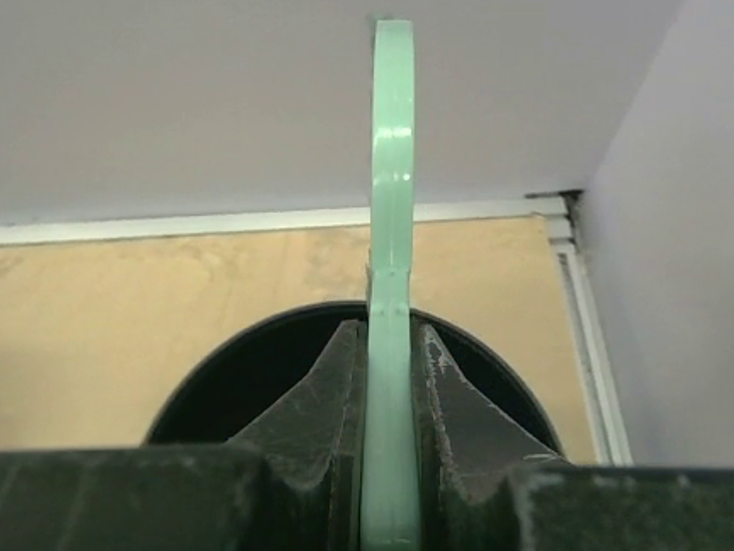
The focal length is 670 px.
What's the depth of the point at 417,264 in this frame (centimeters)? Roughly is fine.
68
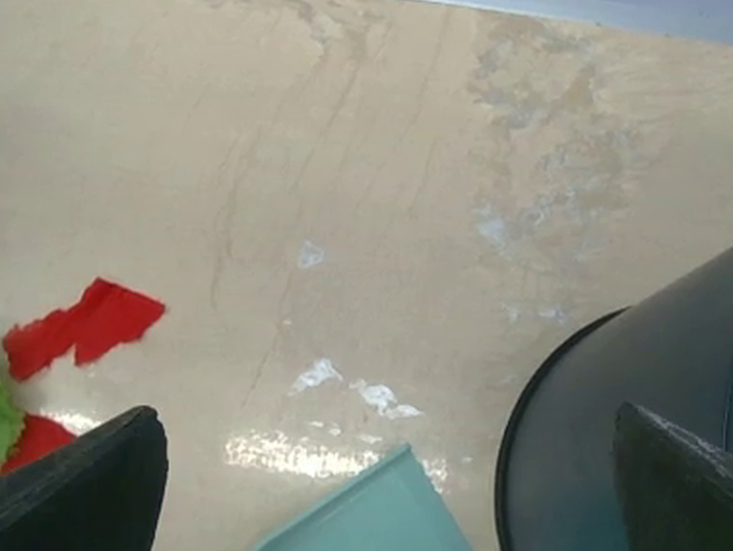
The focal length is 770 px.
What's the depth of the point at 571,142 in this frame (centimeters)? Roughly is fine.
48
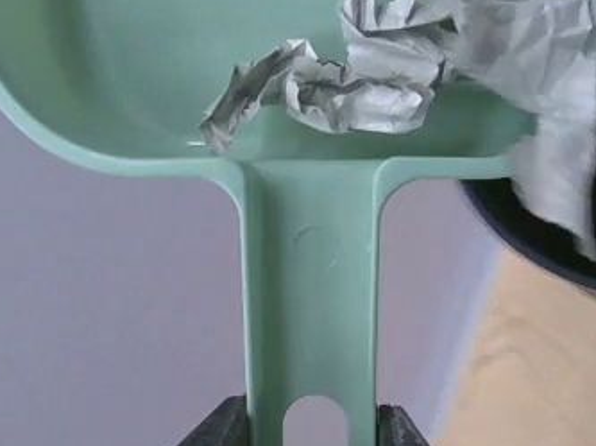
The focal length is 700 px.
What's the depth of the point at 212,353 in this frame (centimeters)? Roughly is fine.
49
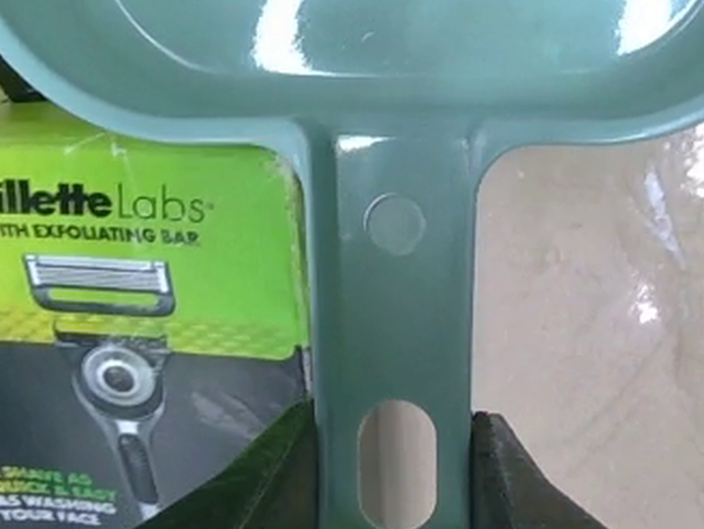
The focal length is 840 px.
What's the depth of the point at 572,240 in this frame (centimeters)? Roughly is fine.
21
